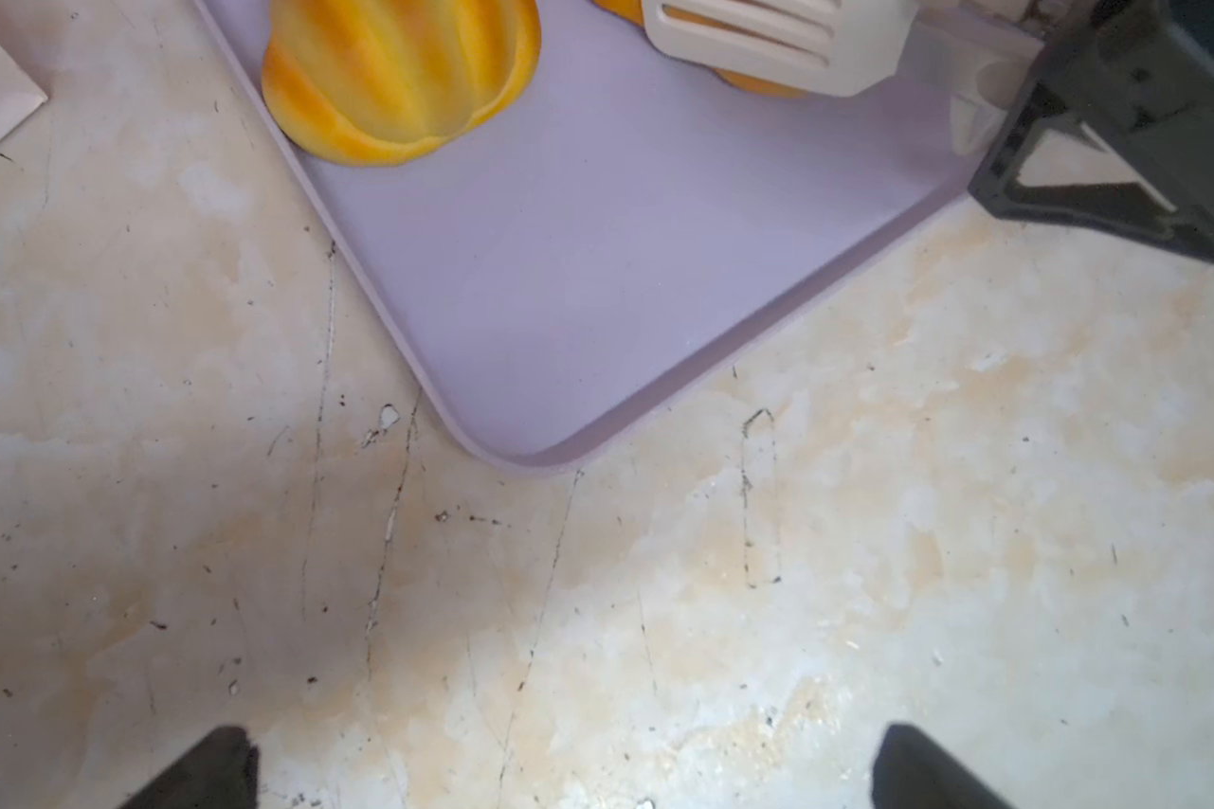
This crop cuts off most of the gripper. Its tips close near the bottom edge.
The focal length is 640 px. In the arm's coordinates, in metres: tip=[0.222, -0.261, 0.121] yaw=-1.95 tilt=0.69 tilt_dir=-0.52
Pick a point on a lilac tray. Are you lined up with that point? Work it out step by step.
Lilac tray: pixel (571, 260)
Spot straight below the gripper: (516, 654)
Offset right in the picture ≈ 0.018 m
Offset up in the picture ≈ 0.123 m
Picture right, in the arm's axes = (cos(yaw), sin(yaw)) = (cos(-1.95), sin(-1.95)) = (-0.370, -0.929)
Picture up, in the arm's axes = (-sin(yaw), cos(yaw)) = (0.929, -0.370)
Move = offset right · picture right + offset up · picture up = 0.018 · (-0.370, -0.929) + 0.123 · (0.929, -0.370) = (0.108, -0.062) m
Goal = tip + move = (0.222, -0.261) + (0.108, -0.062) = (0.330, -0.323) m
Distance to move = √(0.108² + (-0.062)²) = 0.125 m
Lined up (within 0.02 m)? 0.125 ≥ 0.02, so no
